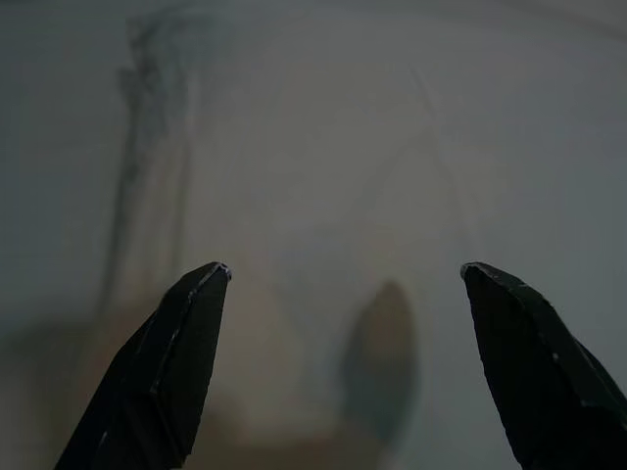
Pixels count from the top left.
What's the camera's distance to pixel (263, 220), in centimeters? 15.1
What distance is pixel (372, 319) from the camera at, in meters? 0.134
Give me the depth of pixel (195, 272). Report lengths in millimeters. 104
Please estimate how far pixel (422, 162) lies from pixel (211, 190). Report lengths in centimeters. 8.7
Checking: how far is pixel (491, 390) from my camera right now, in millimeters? 97
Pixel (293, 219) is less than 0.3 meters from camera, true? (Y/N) Y.
